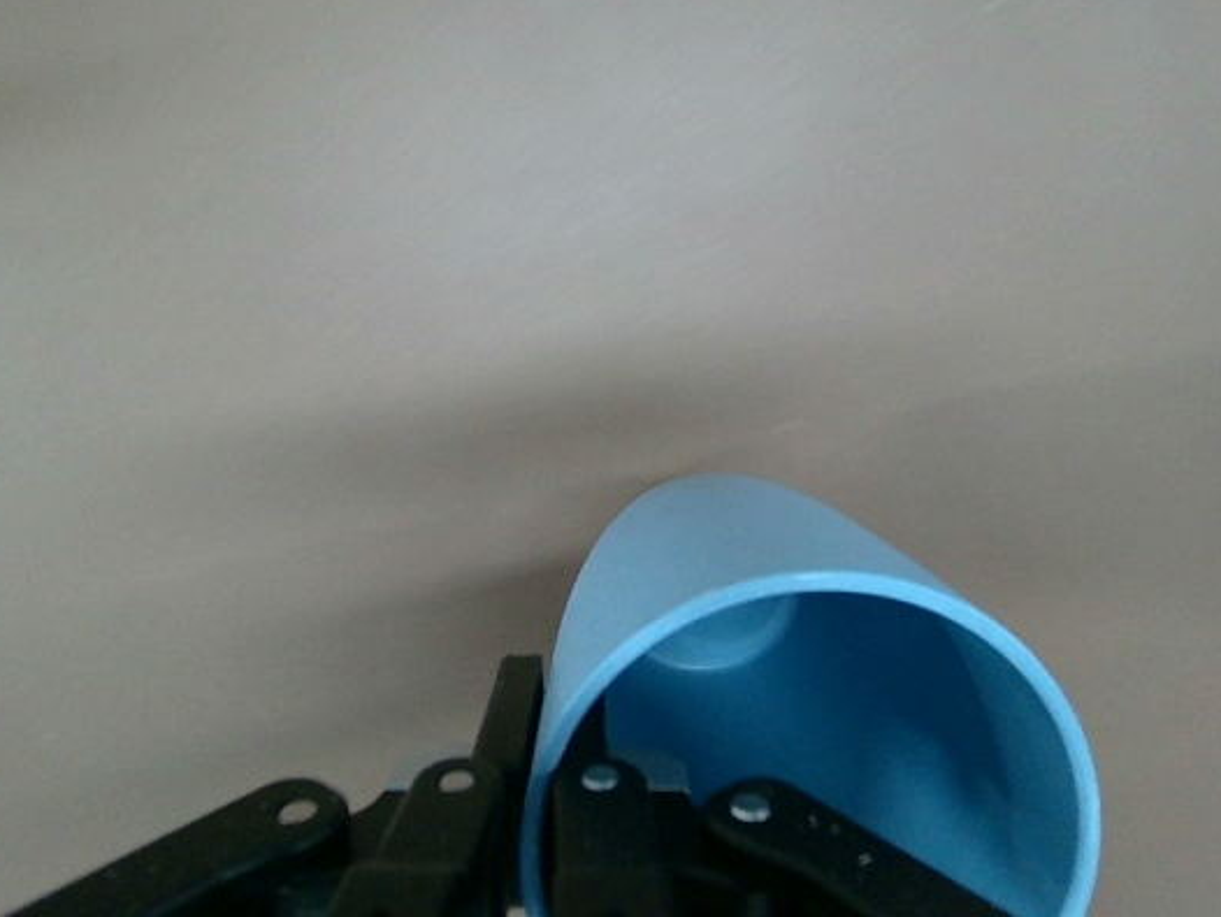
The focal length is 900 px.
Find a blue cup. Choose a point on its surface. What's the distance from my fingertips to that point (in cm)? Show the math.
Where the fingertips would meet: at (549, 710), depth ≈ 16.4 cm
Blue cup: at (755, 639), depth ≈ 23.7 cm
Ahead = object depth − fingertip depth = 23.7 − 16.4 = 7.3 cm
Right of the fingertips ≈ 5.0 cm
Down from the fingertips ≈ 0.9 cm
Total distance = √(ahead² + right² + down²) = √(7.3² + 5.0² + 0.9²) = 8.9 cm
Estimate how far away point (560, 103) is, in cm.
27.1
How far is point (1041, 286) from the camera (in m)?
0.281
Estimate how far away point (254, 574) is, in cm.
28.9
